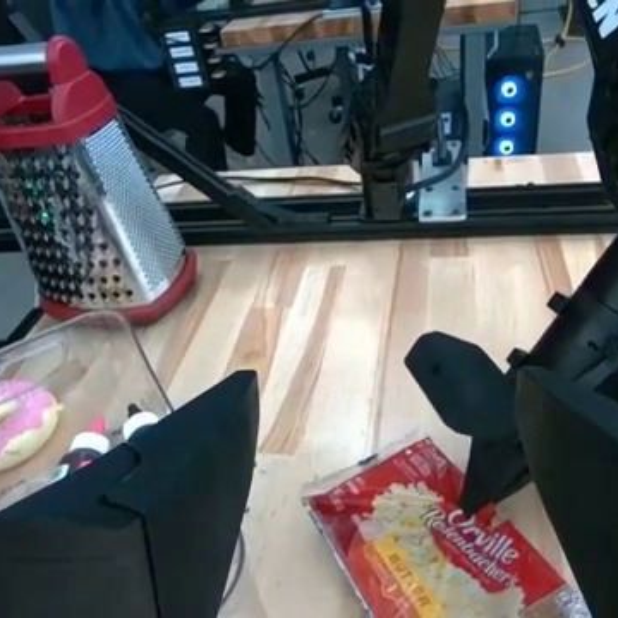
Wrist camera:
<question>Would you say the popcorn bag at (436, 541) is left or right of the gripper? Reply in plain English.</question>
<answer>For alignment with the popcorn bag at (436, 541), the direction of travel is right.</answer>
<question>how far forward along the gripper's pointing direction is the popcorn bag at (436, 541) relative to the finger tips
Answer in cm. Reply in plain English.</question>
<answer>The approach depth from the fingertips to the popcorn bag at (436, 541) is about 18 centimeters.</answer>
